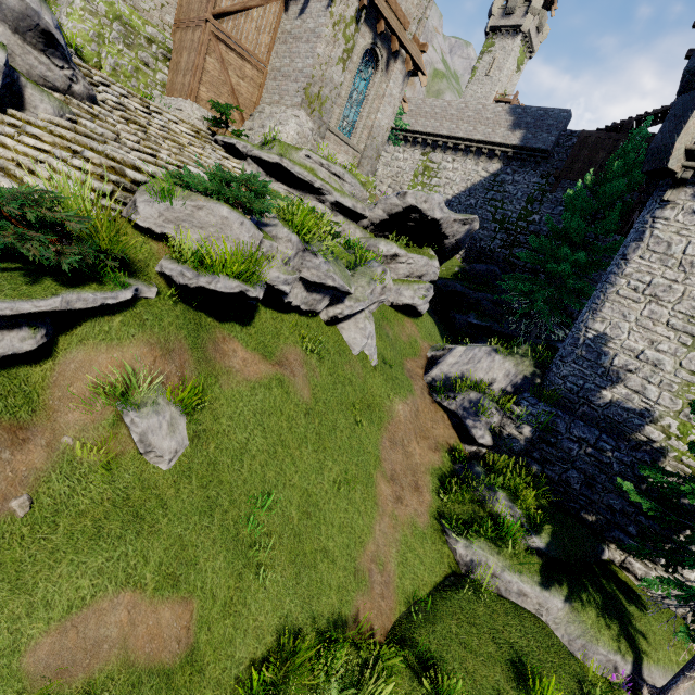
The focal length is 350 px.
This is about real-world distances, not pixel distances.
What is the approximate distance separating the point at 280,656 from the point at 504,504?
6929mm

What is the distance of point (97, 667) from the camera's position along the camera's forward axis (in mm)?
4062

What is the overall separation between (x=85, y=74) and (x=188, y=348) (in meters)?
10.5

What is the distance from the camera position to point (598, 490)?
10586 millimetres

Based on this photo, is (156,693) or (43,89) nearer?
(156,693)

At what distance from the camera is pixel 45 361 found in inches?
194

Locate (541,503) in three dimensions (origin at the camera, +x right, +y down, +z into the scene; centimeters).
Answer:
(567, 455, 1016)

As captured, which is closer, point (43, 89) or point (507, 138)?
point (43, 89)

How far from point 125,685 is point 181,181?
7.82 meters

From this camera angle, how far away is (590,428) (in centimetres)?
1104

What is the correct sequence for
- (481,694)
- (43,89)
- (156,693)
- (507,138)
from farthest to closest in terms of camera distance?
(507,138) → (43,89) → (481,694) → (156,693)

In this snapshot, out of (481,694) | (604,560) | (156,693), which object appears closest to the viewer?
(156,693)

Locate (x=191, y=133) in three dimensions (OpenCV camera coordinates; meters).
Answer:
(-5.78, -7.96, 12.90)

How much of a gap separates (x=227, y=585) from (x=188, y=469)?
1922mm

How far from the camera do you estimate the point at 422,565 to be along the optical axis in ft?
28.3

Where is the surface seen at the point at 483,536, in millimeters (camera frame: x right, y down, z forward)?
(3557, 4946, 9070)

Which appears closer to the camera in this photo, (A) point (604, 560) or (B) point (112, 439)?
(B) point (112, 439)

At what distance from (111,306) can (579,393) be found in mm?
13033

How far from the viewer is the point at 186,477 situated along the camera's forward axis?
577cm

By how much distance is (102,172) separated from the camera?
6.30m

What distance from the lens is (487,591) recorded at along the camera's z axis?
8.43m

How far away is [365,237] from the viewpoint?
1664 centimetres

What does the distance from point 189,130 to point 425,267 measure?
37.1ft
